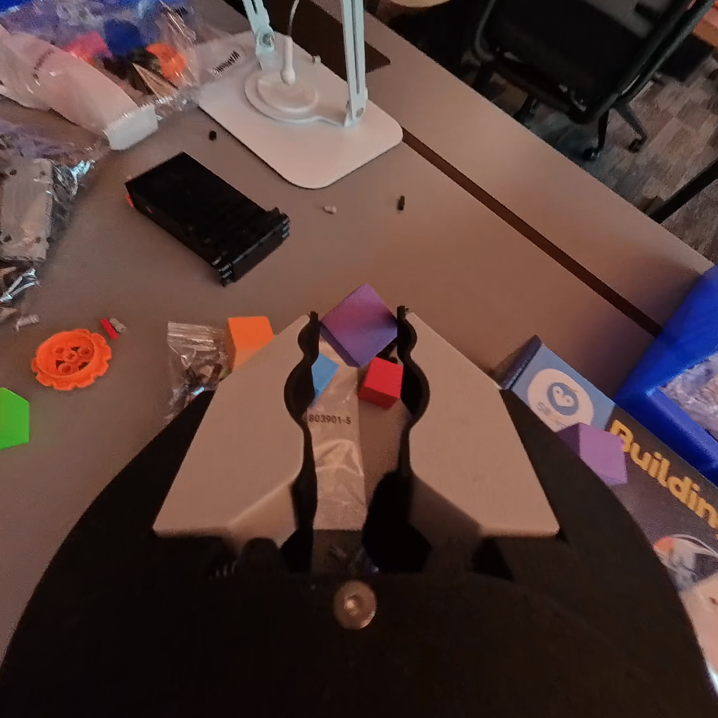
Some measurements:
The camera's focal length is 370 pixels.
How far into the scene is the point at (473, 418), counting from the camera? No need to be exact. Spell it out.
Nine centimetres
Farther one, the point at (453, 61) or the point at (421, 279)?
The point at (453, 61)
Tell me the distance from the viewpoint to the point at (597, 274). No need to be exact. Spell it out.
Thirty-eight centimetres
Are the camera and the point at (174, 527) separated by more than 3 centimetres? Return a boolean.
True
